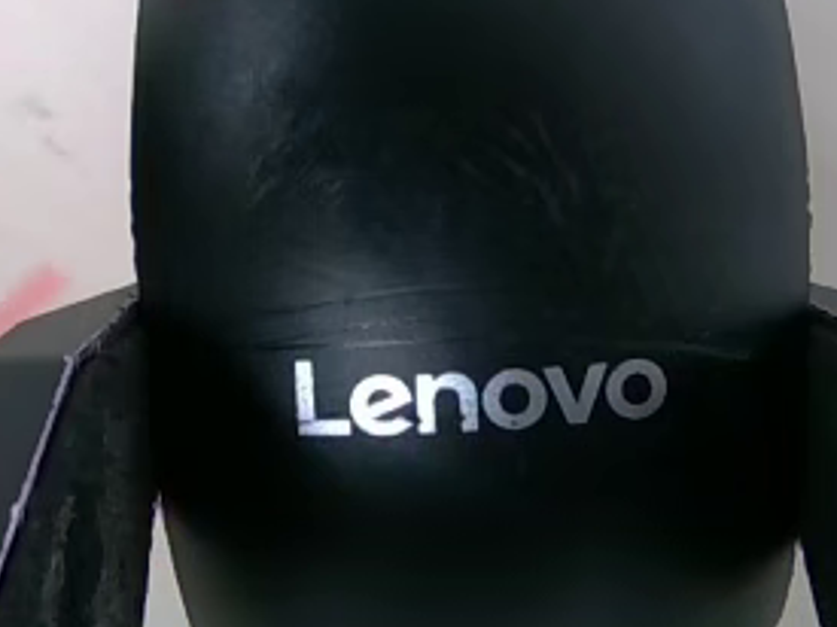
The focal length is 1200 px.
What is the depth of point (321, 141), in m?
0.087
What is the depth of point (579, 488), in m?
0.081
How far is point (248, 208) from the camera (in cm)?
8.8
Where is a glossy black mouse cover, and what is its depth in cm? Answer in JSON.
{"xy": [476, 208], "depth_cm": 8.3}
